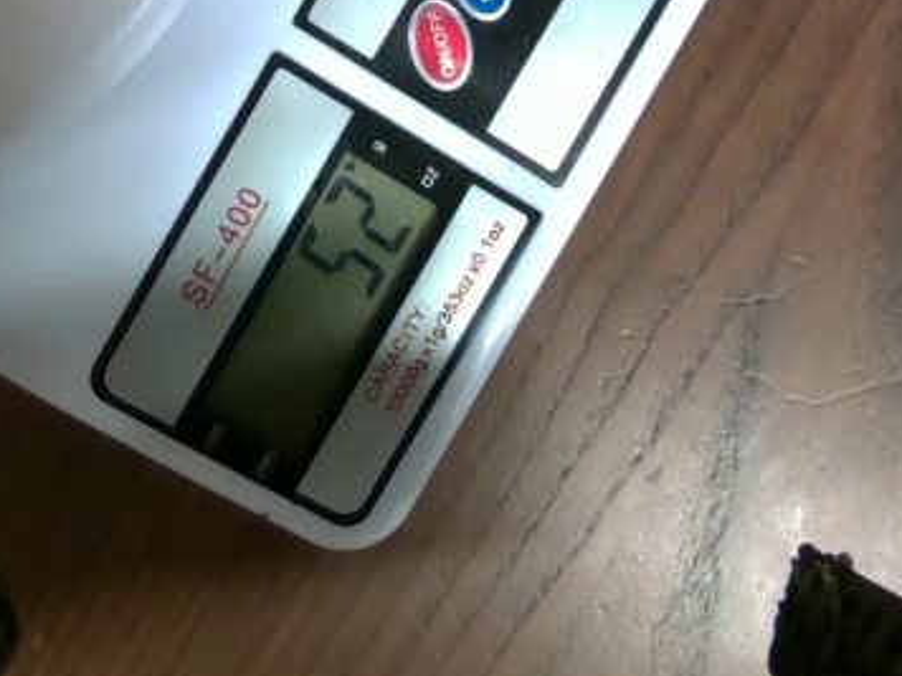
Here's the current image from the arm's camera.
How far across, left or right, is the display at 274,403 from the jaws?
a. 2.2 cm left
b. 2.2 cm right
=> a. 2.2 cm left
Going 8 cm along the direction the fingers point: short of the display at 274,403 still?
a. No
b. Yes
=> a. No
